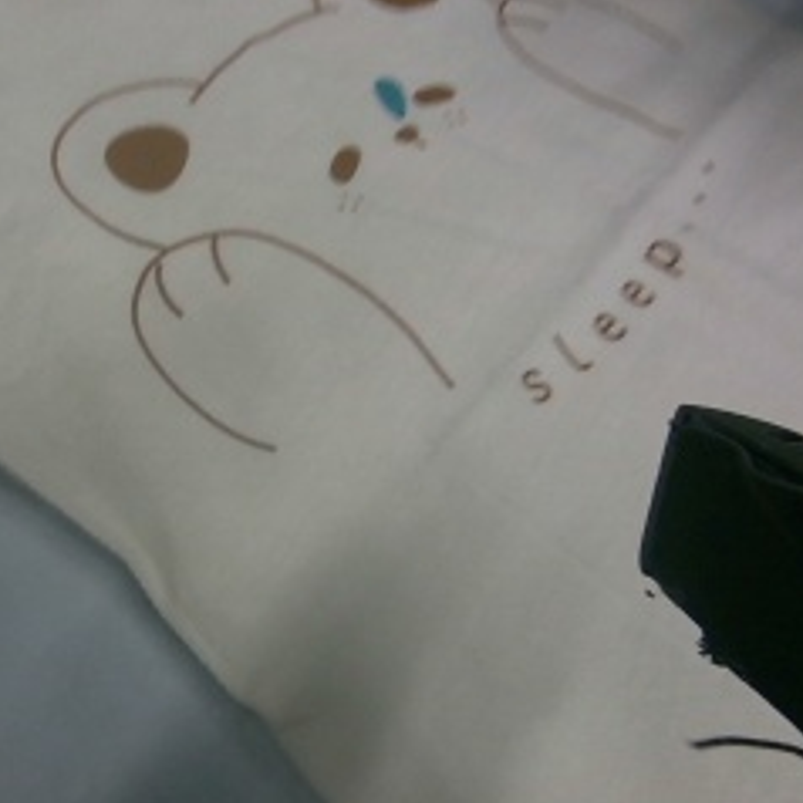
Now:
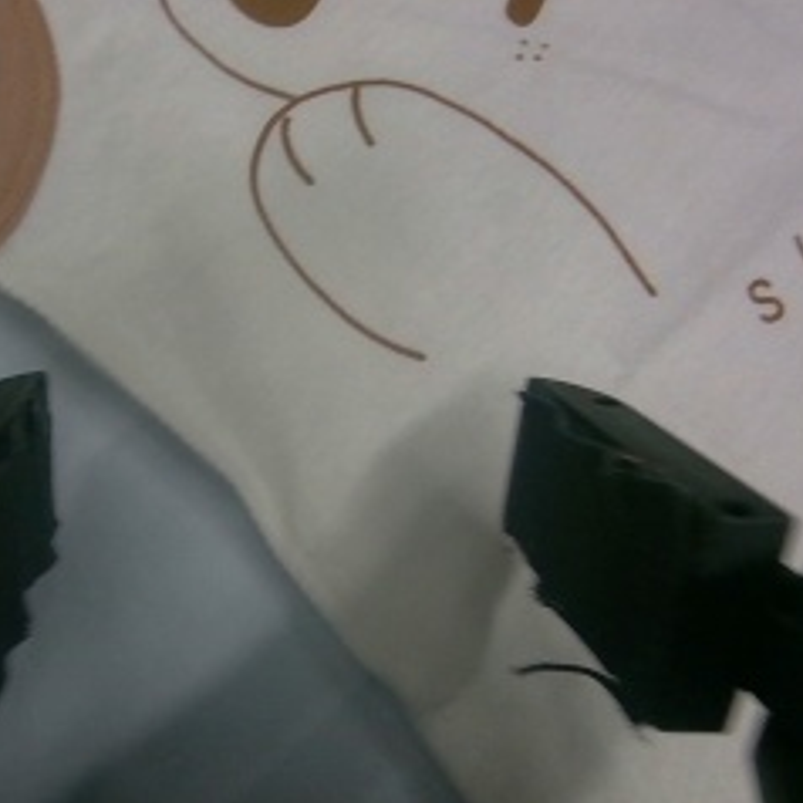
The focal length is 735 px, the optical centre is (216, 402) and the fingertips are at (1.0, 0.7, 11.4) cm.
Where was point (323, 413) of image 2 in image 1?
[197, 499]
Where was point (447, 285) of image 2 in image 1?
[291, 390]
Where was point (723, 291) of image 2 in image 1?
[503, 382]
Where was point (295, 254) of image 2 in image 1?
[169, 373]
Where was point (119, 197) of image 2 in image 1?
[26, 336]
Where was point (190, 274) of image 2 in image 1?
[85, 394]
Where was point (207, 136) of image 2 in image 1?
[95, 283]
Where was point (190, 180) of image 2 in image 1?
[83, 319]
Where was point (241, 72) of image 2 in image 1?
[121, 230]
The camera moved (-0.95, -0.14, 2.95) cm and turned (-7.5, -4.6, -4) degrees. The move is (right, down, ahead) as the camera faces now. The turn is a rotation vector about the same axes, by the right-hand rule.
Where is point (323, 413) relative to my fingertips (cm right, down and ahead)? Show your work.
Match in image 1: (197, 499)
Lens distortion: small
With the camera's turn undone = (197, 499) rotated by (7.5, 4.6, 4) degrees = (253, 403)
Shift in x = 253 - 323 = -70 px
Pixels from centre = 253 - 216 = 37 px
Depth = (focal length * move right - pixels from centre * move ahead) / shift = (735 * (-0.95) - 37 * 2.95) / (-70) = (-698.25 - 109.15) / (-70) = -807.4 / (-70) = 11.5 cm
Right of the camera = (x - centre x) * depth / focal length = (323 - 216) * 11.5 / 735 = 1.7 cm
Down from the camera = (y - centre y) * depth / focal length = (413 - 402) * 11.5 / 735 = 0.2 cm
Offset = (right, down, depth) - fingertips = (1.7, 0.2, 11.5) - (1.0, 0.7, 11.4) = (0.7, -0.5, 0.1) cm
Between the fingers? yes
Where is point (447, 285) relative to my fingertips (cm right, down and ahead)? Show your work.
Match in image 1: (291, 390)
Lens distortion: small
With the camera's turn undone = (291, 390) rotated by (7.5, 4.6, 4) degrees = (356, 300)
Shift in x = 356 - 447 = -91 px
Pixels from centre = 356 - 216 = 140 px
Depth = (focal length * move right - pixels from centre * move ahead) / shift = (735 * (-0.95) - 140 * 2.95) / (-91) = (-698.25 - 413) / (-91) = -1111.25 / (-91) = 12.2 cm
Right of the camera = (x - centre x) * depth / focal length = (447 - 216) * 12.2 / 735 = 3.8 cm
Down from the camera = (y - centre y) * depth / focal length = (285 - 402) * 12.2 / 735 = -1.9 cm
Offset = (right, down, depth) - fingertips = (3.8, -1.9, 12.2) - (1.0, 0.7, 11.4) = (2.8, -2.6, 0.8) cm
Between the fingers? no
